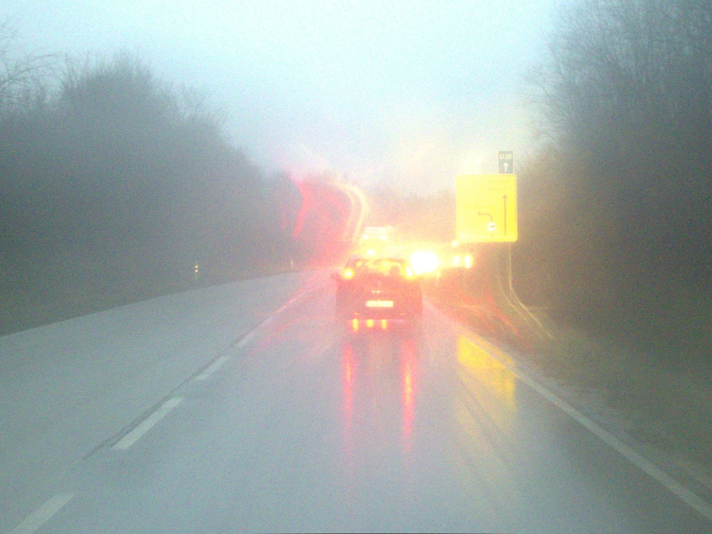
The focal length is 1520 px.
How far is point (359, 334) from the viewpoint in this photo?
28002 mm

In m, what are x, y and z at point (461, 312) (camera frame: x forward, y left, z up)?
(57.63, -3.97, -1.71)

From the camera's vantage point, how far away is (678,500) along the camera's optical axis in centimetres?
946

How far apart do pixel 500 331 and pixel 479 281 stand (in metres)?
2.02

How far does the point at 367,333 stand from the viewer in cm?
2813

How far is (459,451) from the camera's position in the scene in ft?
188

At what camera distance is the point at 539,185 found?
188 ft

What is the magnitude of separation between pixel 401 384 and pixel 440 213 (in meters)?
30.0

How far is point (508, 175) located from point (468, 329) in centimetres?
599

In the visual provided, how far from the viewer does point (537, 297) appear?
57.4 meters

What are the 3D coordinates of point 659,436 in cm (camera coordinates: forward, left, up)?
(1249, -249, -139)

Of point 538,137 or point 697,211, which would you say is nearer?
point 697,211

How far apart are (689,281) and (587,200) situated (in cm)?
2495

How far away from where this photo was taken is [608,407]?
15.4m

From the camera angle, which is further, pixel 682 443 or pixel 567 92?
pixel 567 92

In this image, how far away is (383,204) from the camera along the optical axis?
190 feet

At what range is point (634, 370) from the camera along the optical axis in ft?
64.9

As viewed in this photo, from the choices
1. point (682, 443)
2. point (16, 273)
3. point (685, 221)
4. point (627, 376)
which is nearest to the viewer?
point (682, 443)

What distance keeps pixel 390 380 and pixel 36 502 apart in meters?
19.4

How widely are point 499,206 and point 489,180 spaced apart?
1.03 meters

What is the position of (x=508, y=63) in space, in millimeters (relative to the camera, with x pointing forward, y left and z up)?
(57145, -5724, 7572)

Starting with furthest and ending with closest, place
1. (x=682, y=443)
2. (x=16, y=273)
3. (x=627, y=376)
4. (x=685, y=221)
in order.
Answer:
(x=16, y=273)
(x=685, y=221)
(x=627, y=376)
(x=682, y=443)
